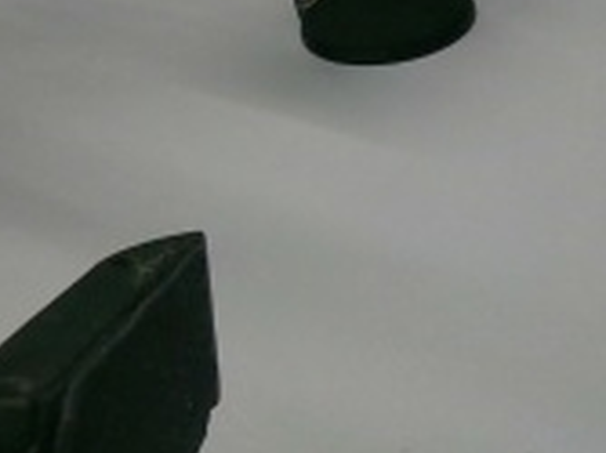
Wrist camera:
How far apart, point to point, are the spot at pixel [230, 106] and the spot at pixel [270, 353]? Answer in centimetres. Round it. 14 centimetres
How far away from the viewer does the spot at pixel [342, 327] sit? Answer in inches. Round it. 9 inches
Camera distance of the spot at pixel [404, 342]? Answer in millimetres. 221 millimetres
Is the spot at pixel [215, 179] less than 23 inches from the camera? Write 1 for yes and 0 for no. 1
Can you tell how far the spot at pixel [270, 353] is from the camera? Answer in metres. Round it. 0.23 metres
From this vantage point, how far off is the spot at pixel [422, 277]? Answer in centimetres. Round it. 24 centimetres
